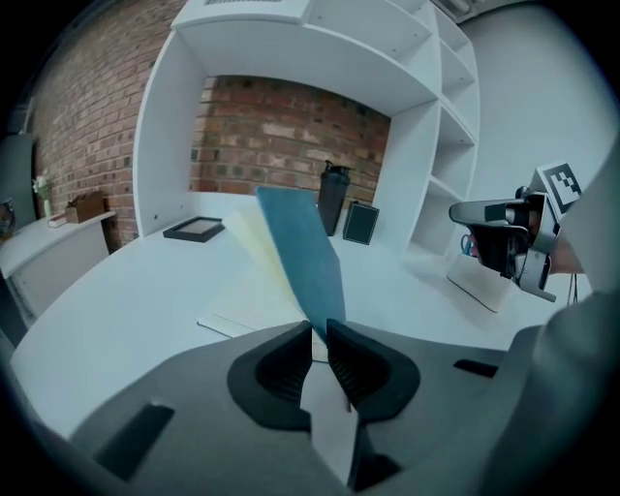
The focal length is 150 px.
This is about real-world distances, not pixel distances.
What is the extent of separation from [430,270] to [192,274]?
0.54 metres

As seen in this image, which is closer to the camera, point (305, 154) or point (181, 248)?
point (181, 248)

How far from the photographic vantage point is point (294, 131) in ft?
1.48

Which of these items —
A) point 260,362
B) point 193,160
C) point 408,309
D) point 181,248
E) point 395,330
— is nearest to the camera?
point 260,362

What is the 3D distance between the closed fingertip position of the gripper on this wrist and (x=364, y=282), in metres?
0.17

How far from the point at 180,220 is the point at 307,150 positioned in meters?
0.49

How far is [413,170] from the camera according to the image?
36.3 centimetres

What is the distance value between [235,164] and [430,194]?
2.609 ft

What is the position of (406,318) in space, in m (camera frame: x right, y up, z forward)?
(0.136, -0.104, 0.183)

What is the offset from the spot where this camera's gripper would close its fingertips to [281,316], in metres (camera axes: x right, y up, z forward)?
(-0.045, -0.025, 0.046)

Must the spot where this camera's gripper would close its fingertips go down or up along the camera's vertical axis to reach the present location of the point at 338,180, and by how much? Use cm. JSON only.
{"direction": "up", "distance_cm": 24.3}

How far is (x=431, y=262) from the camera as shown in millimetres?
417

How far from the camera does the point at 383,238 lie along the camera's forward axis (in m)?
0.49

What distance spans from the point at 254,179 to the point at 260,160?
0.07 metres

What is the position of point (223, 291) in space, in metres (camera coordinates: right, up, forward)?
(-0.117, -0.056, 0.168)

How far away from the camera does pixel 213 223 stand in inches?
13.88

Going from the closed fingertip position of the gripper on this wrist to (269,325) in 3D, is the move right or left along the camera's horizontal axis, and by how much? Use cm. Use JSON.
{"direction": "left", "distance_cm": 5.5}

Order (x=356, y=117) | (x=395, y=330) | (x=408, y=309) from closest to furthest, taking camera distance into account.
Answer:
(x=395, y=330)
(x=408, y=309)
(x=356, y=117)

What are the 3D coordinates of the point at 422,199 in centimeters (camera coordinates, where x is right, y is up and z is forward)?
(30.3, 13.7, 34.4)

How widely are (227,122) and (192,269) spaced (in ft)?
1.76

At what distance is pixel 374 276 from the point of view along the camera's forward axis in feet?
0.91

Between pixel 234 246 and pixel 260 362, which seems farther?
pixel 234 246

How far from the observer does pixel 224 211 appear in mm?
453

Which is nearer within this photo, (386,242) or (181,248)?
(181,248)

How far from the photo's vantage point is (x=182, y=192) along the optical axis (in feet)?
1.17

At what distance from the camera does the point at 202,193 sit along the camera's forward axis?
0.41 m

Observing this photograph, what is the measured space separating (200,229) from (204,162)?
0.33 m
